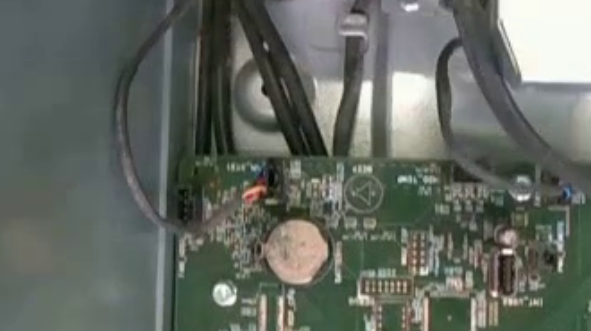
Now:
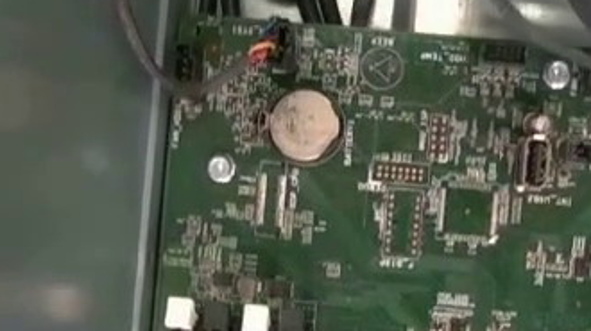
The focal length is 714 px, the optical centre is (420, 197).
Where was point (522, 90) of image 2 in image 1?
[491, 204]
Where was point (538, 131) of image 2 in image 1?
[506, 245]
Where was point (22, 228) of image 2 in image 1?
out of view
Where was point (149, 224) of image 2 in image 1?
out of view
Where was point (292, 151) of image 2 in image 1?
[287, 275]
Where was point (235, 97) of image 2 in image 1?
[233, 228]
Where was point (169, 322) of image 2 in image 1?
out of view
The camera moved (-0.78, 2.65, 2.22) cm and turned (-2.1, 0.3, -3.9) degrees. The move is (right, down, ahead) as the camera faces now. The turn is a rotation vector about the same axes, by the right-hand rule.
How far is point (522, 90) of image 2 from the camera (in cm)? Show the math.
Match in image 1: (491, 204)
Lens distortion: small
Corrected for the turn = (491, 204) rotated by (2.1, -0.3, 3.9) degrees = (487, 183)
Disparity in y = 183 - 90 = 93 px
Pixels from centre = 183 - 197 = -14 px
Depth = (focal length * move down - pixels from centre * move ahead) / disparity = (714 * 2.65 - (-14) * 2.22) / 93 = (1892.1 - (-31.08)) / 93 = 1923.18 / 93 = 20.7 cm
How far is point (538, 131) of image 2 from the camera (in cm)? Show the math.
Match in image 1: (506, 245)
Lens distortion: small
Corrected for the turn = (506, 245) rotated by (2.1, -0.3, 3.9) degrees = (499, 224)
Disparity in y = 224 - 131 = 93 px
Pixels from centre = 224 - 197 = 27 px
Depth = (focal length * move down - pixels from centre * move ahead) / disparity = (714 * 2.65 - 27 * 2.22) / 93 = (1892.1 - 59.94) / 93 = 1832.16 / 93 = 19.7 cm
